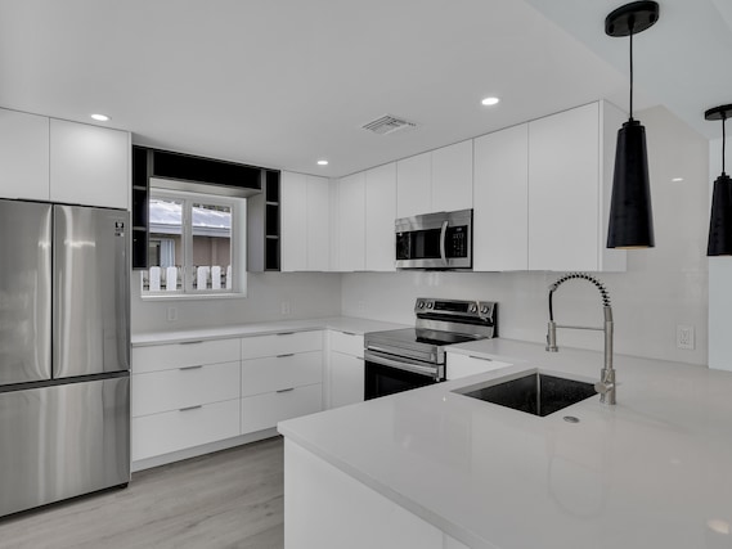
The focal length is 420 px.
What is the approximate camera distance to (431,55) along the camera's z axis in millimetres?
1789

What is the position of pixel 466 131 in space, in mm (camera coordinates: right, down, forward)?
(648, -923, 2756)

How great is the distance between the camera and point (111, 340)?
2.68 meters

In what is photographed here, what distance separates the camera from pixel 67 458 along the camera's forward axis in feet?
8.28

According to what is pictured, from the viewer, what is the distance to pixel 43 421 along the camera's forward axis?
8.03ft

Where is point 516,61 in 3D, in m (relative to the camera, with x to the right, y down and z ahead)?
(0.64, -0.91, 1.83)

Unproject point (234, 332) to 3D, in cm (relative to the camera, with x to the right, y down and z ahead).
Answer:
(-105, 46, 336)

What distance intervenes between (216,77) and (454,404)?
1784 mm

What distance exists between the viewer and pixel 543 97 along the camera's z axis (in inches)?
86.2

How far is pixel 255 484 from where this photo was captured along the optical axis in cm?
282

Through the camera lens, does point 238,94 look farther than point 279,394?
No

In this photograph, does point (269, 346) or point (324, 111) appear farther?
point (269, 346)

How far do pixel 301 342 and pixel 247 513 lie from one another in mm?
1445

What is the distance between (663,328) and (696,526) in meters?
1.89

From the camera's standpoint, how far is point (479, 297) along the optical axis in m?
3.31

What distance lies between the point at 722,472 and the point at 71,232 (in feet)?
10.2

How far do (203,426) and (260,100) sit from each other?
7.64 ft

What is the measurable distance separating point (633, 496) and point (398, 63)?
68.4 inches

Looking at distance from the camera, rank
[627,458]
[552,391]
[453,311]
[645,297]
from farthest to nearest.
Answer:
1. [453,311]
2. [645,297]
3. [552,391]
4. [627,458]

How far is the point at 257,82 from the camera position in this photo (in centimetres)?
205

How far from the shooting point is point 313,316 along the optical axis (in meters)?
4.44

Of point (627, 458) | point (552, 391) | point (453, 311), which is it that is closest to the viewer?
point (627, 458)

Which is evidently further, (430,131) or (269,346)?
(269,346)
